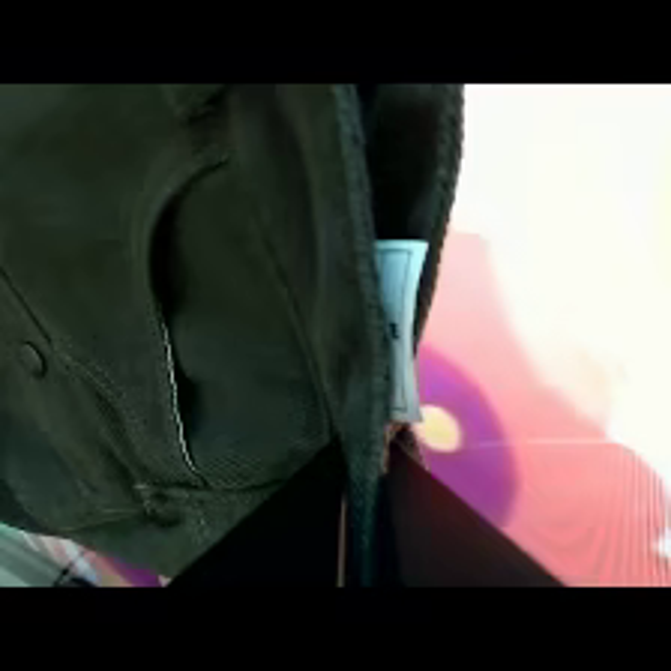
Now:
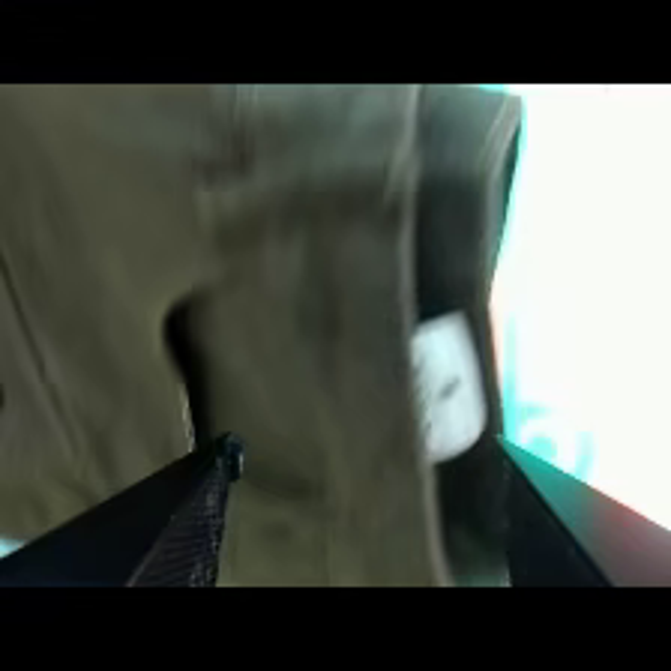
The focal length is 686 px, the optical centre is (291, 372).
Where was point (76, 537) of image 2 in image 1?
on the gripper
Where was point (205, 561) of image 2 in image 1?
on the gripper
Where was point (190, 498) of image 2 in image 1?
on the gripper
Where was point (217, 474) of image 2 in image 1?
on the gripper
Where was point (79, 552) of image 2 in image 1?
on the gripper
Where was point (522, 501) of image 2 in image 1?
on the gripper
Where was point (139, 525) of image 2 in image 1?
on the gripper
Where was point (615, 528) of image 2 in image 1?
on the gripper
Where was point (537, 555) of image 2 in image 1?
on the gripper
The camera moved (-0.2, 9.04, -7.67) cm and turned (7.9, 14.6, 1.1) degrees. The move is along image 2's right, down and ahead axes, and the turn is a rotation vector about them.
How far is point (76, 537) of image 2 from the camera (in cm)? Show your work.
Match in image 1: it moves with the camera, so can't triangulate
Depth ≈ 11.2 cm
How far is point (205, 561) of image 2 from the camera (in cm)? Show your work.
Match in image 1: it moves with the camera, so can't triangulate
Depth ≈ 14.5 cm
